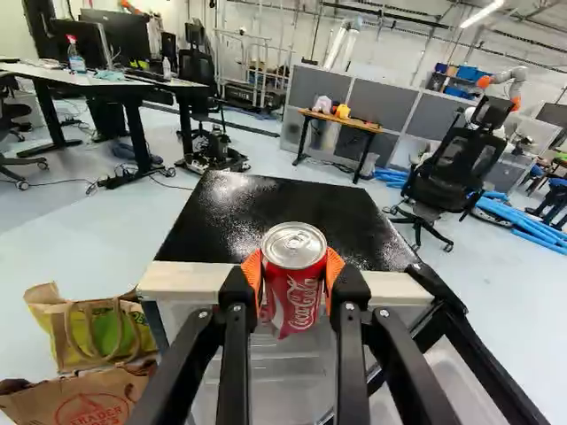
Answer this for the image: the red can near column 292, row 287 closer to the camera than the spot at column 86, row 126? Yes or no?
Yes

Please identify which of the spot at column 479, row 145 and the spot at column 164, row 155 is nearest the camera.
The spot at column 479, row 145

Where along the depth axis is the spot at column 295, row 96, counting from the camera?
Roughly 302 cm

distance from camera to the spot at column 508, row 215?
Roughly 253 cm

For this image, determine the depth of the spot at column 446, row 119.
Roughly 268 cm

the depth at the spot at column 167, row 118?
Roughly 381 cm

